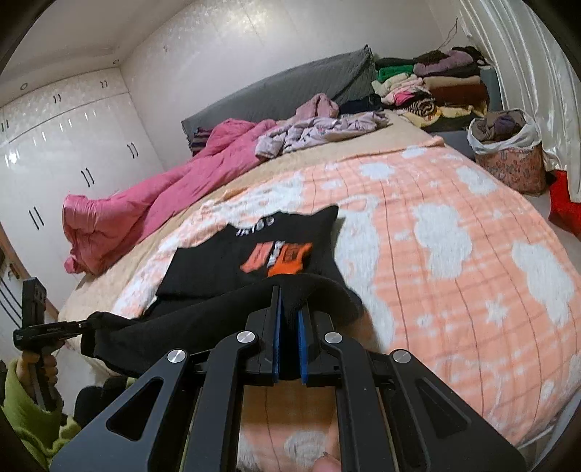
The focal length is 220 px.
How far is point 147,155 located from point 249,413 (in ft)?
10.673

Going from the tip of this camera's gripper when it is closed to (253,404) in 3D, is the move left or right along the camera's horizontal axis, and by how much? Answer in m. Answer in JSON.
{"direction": "left", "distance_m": 0.038}

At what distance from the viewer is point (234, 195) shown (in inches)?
31.38

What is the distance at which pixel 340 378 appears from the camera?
59 mm

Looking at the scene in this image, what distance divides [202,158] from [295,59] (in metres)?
1.411

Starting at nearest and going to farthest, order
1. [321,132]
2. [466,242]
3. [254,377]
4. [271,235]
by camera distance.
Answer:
[254,377], [466,242], [271,235], [321,132]

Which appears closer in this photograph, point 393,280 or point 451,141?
point 393,280

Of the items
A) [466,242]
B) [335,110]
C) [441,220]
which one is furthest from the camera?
[335,110]

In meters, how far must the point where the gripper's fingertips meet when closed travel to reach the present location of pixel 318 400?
0.126

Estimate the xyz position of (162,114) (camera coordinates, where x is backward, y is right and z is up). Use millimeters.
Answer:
(-2261, -1670, 1636)

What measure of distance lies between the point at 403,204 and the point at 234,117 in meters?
2.157

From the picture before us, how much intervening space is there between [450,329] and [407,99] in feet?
5.368

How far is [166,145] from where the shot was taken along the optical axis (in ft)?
8.261

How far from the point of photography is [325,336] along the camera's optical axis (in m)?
0.076

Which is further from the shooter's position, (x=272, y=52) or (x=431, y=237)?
(x=272, y=52)

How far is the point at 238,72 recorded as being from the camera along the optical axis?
189.2cm

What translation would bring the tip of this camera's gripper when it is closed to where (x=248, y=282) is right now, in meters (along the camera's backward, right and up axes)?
(-0.199, -0.063, -0.030)

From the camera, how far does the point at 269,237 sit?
16.94 inches

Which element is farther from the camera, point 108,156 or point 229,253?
point 108,156

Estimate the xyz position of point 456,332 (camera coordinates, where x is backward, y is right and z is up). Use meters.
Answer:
(-0.163, 0.170, -0.096)

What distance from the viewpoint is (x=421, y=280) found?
237 millimetres

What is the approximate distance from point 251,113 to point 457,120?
1842mm

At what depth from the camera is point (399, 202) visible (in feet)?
1.262

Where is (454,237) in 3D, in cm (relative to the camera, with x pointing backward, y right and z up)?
(-26.1, 24.1, 0.2)

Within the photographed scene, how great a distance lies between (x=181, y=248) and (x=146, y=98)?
3.055 meters

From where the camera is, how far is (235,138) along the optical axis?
1757mm

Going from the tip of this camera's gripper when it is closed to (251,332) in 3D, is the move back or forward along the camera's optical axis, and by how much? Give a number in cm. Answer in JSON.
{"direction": "back", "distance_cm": 5.3}
